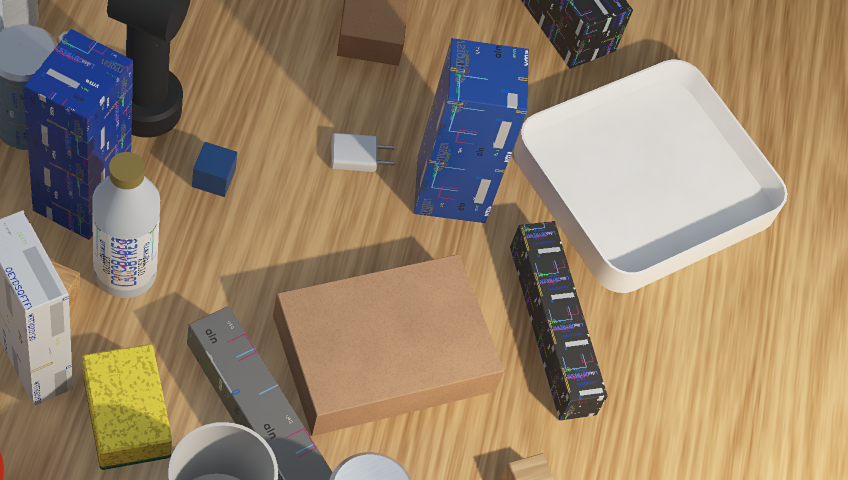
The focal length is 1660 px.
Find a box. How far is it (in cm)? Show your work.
Location: (373, 30)
Edge pixels: (341, 24), (404, 33)
Apparent size = √((404 - 341)² + (33 - 24)²) = 64 px
Real size ≈ 6.5 cm
Distance = focal length × real size / apparent size = 1660 × 6.5 / 64 = 168.6 cm
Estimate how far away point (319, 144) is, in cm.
168.7
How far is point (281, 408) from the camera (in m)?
1.487
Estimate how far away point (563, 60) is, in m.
1.793
